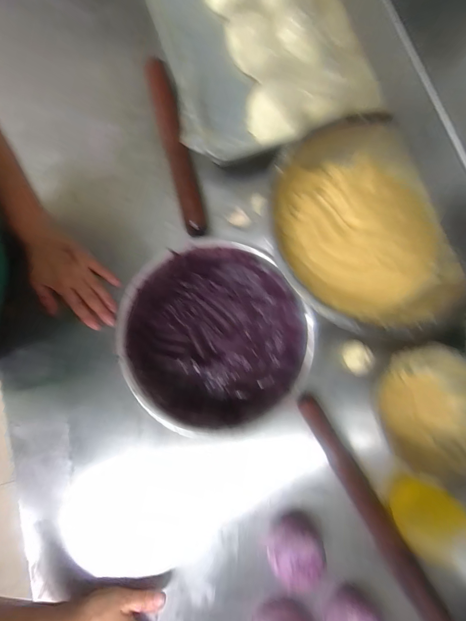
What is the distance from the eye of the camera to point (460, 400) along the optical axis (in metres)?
0.462

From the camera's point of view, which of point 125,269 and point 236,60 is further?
point 236,60

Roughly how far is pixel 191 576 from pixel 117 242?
1.613 ft

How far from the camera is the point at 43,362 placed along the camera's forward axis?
457 millimetres

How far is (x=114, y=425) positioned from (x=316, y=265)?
0.385 m

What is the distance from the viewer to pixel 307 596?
0.449 m

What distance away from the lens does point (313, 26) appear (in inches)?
20.03

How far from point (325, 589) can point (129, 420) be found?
37.5 cm

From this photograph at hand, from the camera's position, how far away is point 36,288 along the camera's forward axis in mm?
447

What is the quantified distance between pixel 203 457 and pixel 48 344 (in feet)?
0.965

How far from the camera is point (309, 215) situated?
50.3cm

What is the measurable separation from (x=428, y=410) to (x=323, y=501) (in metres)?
0.209

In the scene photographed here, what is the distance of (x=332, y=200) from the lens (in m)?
0.513

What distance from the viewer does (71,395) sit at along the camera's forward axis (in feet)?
1.488

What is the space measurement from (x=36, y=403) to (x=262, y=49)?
26.81 inches

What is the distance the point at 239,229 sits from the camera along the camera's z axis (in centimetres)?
51.4

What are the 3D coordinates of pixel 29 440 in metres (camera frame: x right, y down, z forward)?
(-0.288, 0.181, 0.438)

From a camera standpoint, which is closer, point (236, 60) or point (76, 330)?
point (76, 330)

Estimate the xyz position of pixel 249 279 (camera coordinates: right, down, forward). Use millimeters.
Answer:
(25, -48, 468)

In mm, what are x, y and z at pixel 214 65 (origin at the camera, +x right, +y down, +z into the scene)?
(-35, -462, 557)
